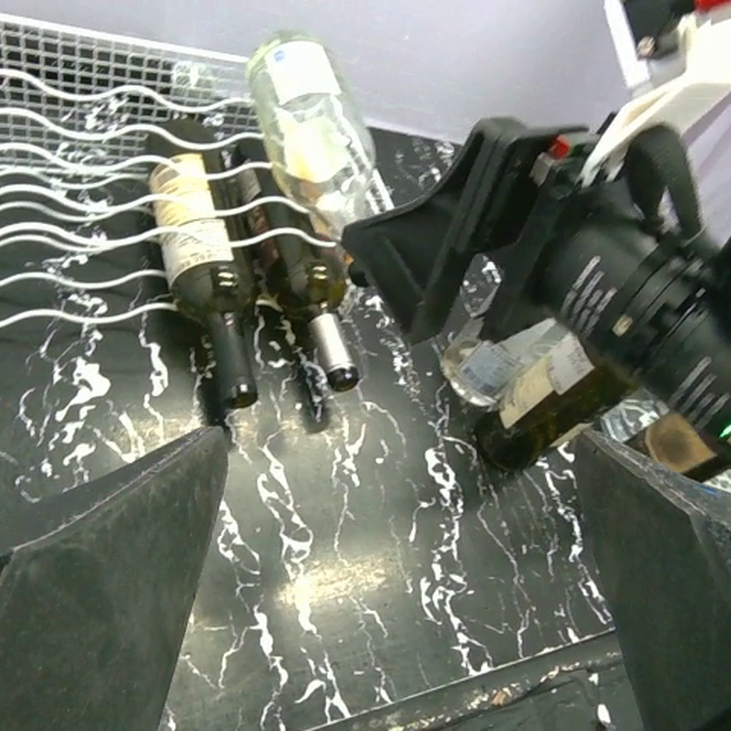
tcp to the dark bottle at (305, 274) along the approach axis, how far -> 34 centimeters.
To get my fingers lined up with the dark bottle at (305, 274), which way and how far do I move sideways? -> Left 9 centimeters.
